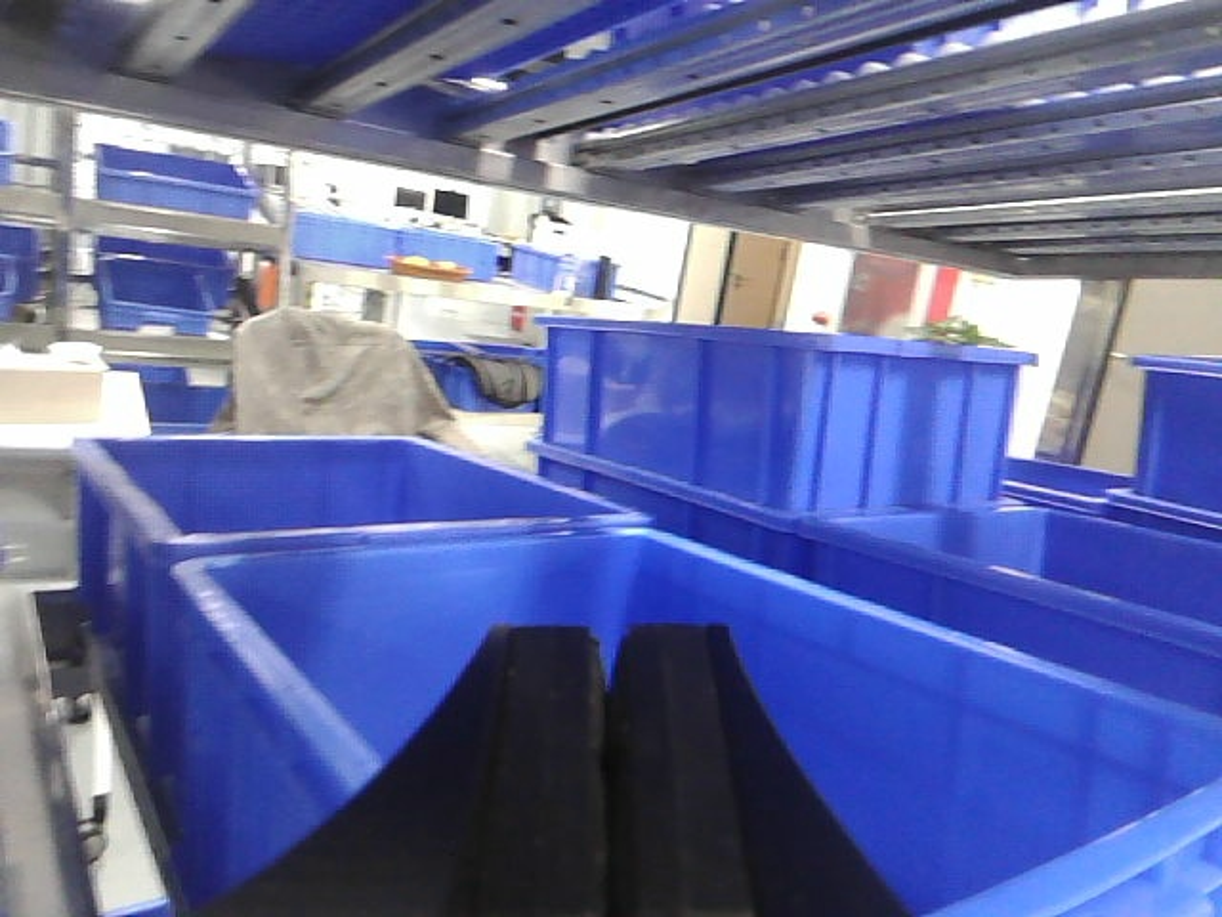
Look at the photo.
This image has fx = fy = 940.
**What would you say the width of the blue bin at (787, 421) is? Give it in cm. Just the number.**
15.0

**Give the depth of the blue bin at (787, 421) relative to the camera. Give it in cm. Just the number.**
79.0

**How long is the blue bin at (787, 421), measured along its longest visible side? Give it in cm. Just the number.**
48.9

